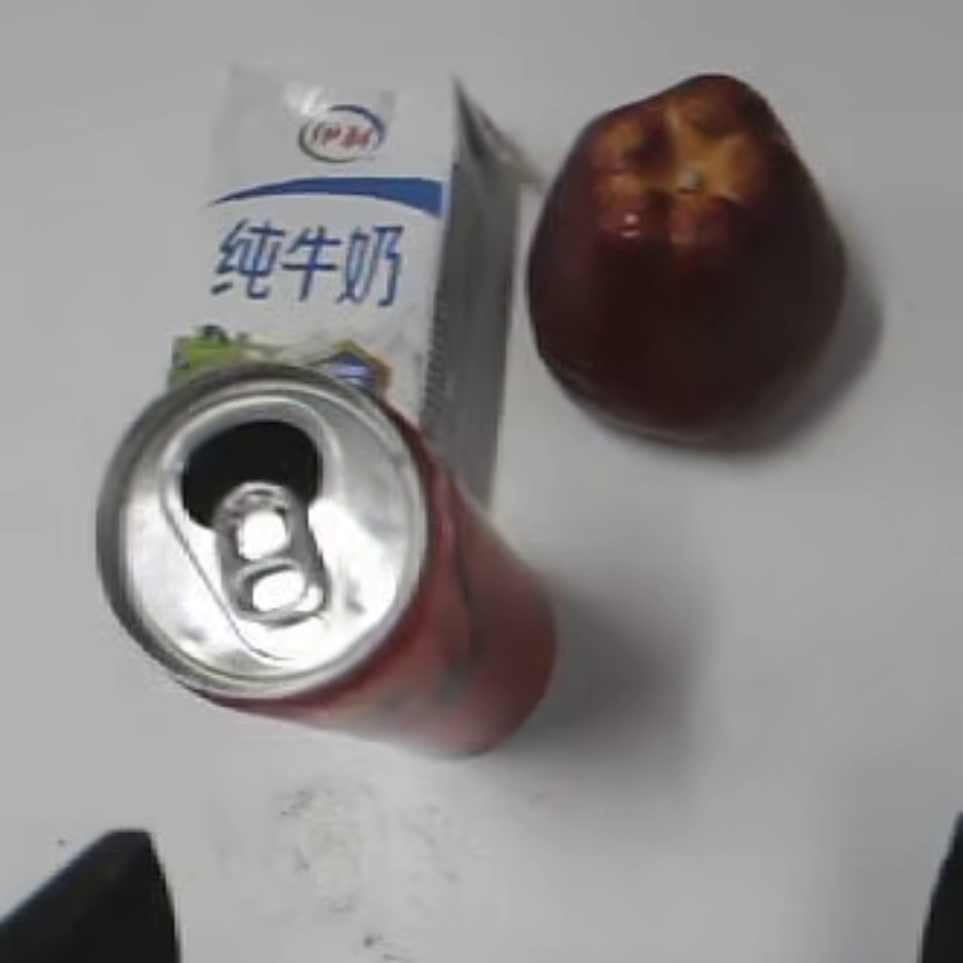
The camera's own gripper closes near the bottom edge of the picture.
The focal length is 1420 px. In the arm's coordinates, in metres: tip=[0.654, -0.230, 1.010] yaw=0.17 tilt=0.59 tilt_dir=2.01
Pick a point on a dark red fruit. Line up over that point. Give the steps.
Dark red fruit: at (685, 257)
Spot straight below the gripper: (700, 878)
Gap right in the image: about 0.004 m
Gap up in the image: about 0.124 m
Image right, in the arm's axes = (cos(yaw), sin(yaw)) = (cos(0.17), sin(0.17)) = (0.986, 0.169)
Image up, in the arm's axes = (-sin(yaw), cos(yaw)) = (-0.169, 0.986)
Move = gap right * image right + gap up * image up = 0.004 * (0.986, 0.169) + 0.124 * (-0.169, 0.986) = (-0.017, 0.123) m
Target = tip + move = (0.654, -0.230) + (-0.017, 0.123) = (0.637, -0.107) m
Distance to move = sqrt((-0.017)^2 + 0.123^2) = 0.124 m
Already lined up (within 0.02 m)? 0.124 >= 0.02, so no
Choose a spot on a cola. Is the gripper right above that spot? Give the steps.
Cola: at (344, 580)
Spot straight below the gripper: (700, 878)
Gap right in the image: about -0.045 m
Gap up in the image: about 0.048 m
Image right, in the arm's axes = (cos(yaw), sin(yaw)) = (cos(0.17), sin(0.17)) = (0.986, 0.169)
Image up, in the arm's axes = (-sin(yaw), cos(yaw)) = (-0.169, 0.986)
Move = gap right * image right + gap up * image up = -0.045 * (0.986, 0.169) + 0.048 * (-0.169, 0.986) = (-0.052, 0.040) m
Target = tip + move = (0.654, -0.230) + (-0.052, 0.040) = (0.602, -0.190) m
Distance to move = sqrt((-0.052)^2 + 0.040^2) = 0.066 m
Lined up (within 0.02 m)? 0.066 >= 0.02, so no
